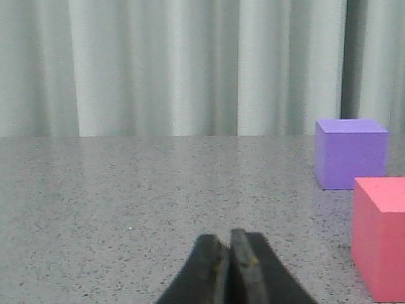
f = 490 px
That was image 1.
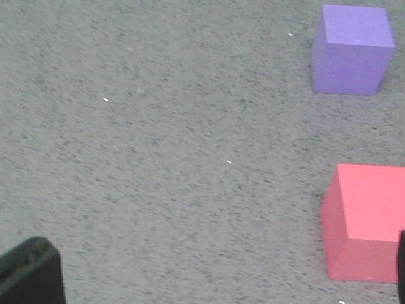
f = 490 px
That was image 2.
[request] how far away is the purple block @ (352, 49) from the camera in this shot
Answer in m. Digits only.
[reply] 0.434
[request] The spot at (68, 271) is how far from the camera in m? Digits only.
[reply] 0.356
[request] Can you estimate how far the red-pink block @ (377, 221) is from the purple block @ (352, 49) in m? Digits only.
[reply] 0.182
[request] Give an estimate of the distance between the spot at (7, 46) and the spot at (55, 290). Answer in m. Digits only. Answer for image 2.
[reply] 0.466
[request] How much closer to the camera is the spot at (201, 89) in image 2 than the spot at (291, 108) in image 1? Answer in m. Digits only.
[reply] 0.260
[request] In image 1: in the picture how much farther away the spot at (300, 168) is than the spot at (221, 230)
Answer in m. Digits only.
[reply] 0.150
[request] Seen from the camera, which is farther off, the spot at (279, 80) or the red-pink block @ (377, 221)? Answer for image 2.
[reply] spot at (279, 80)
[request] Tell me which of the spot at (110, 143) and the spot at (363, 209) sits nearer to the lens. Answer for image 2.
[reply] spot at (363, 209)
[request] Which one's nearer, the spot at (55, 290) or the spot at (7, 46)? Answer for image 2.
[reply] spot at (55, 290)
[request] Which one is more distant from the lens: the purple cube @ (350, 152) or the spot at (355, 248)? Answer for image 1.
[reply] purple cube @ (350, 152)
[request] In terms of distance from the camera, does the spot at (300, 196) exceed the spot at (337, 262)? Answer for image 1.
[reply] yep
